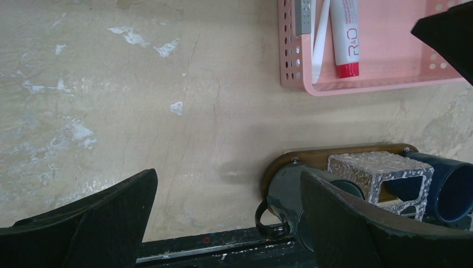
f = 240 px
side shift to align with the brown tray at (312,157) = Right: 112 mm.
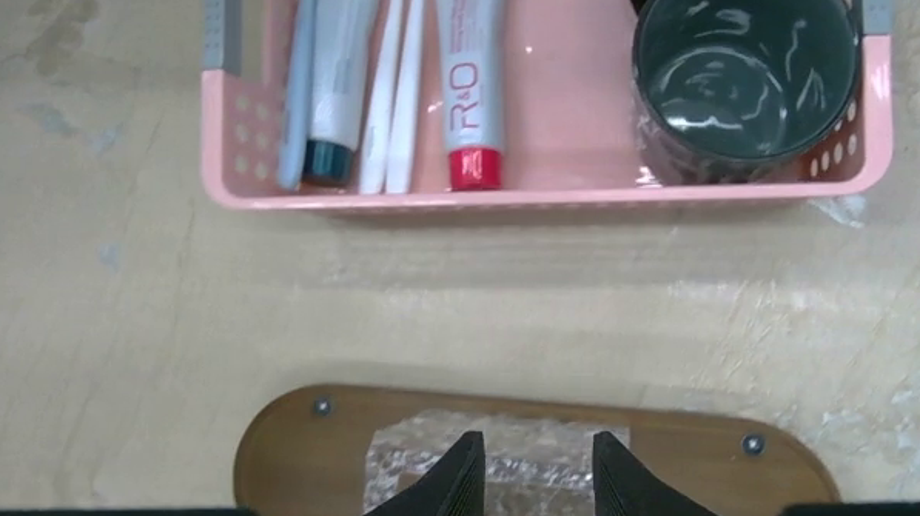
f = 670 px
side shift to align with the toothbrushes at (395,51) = Left: 79 mm.
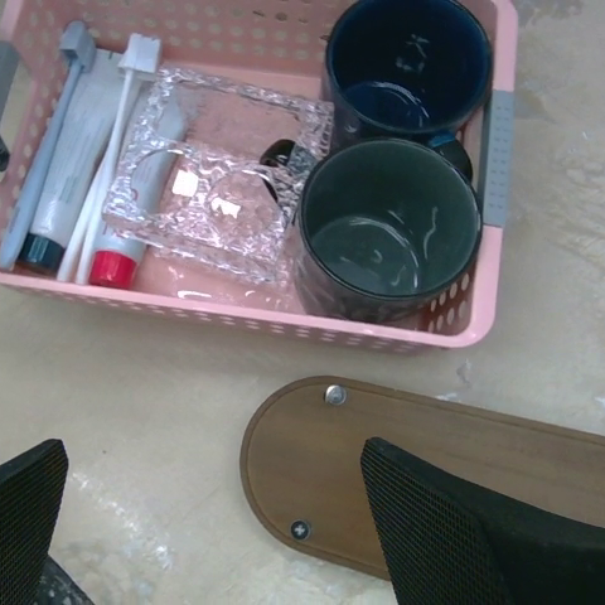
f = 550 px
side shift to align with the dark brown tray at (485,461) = Right: 144 mm.
